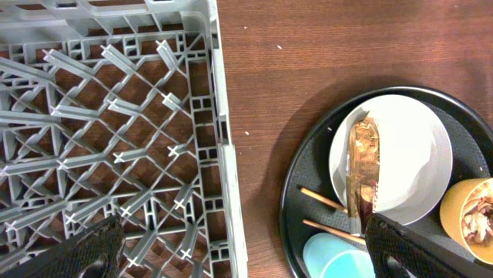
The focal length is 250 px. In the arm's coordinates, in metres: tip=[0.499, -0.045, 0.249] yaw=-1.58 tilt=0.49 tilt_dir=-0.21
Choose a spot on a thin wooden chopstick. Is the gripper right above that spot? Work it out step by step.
Thin wooden chopstick: pixel (336, 232)
Where the gripper would land: (230, 177)
Gap right in the picture: about 0.157 m
Gap up in the picture: about -0.093 m
Picture right, in the arm's axes = (cos(yaw), sin(yaw)) = (cos(-1.58), sin(-1.58)) = (-0.009, -1.000)
Picture up, in the arm's axes = (-sin(yaw), cos(yaw)) = (1.000, -0.009)
Move = gap right * picture right + gap up * picture up = 0.157 * (-0.009, -1.000) + (-0.093) * (1.000, -0.009) = (-0.094, -0.156) m
Target = tip + move = (0.499, -0.045) + (-0.094, -0.156) = (0.405, -0.201) m
Length of the move = sqrt((-0.094)^2 + (-0.156)^2) = 0.182 m
Lined up (within 0.02 m)? 0.182 >= 0.02, so no
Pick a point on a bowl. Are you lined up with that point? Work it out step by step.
Bowl: pixel (414, 141)
Where the gripper would land: (230, 177)
Gap right in the picture: about 0.279 m
Gap up in the picture: about 0.040 m
Picture right, in the arm's axes = (cos(yaw), sin(yaw)) = (cos(-1.58), sin(-1.58)) = (-0.009, -1.000)
Picture up, in the arm's axes = (-sin(yaw), cos(yaw)) = (1.000, -0.009)
Move = gap right * picture right + gap up * picture up = 0.279 * (-0.009, -1.000) + 0.040 * (1.000, -0.009) = (0.037, -0.279) m
Target = tip + move = (0.499, -0.045) + (0.037, -0.279) = (0.536, -0.324) m
Length of the move = sqrt(0.037^2 + (-0.279)^2) = 0.281 m
Lined up (within 0.02 m)? 0.281 >= 0.02, so no
